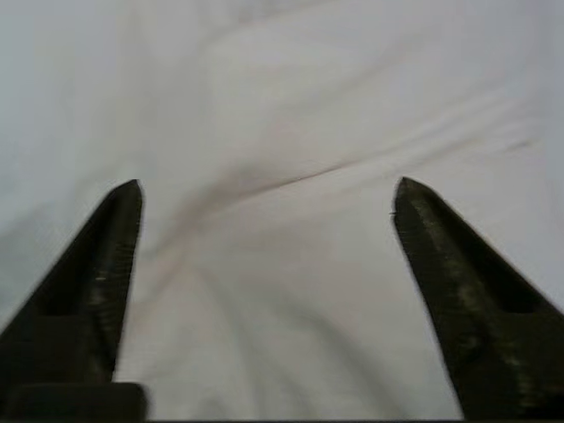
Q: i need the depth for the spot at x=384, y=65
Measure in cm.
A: Around 24.7 centimetres.
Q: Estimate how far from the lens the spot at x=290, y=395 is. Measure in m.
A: It's 0.237 metres away.
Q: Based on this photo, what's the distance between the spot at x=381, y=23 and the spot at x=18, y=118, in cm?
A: About 23.8 centimetres.
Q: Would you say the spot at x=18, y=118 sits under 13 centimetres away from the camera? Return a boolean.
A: false
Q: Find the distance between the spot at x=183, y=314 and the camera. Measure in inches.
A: It's 8.7 inches away.
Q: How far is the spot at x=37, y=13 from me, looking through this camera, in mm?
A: It's roughly 279 millimetres from the lens.
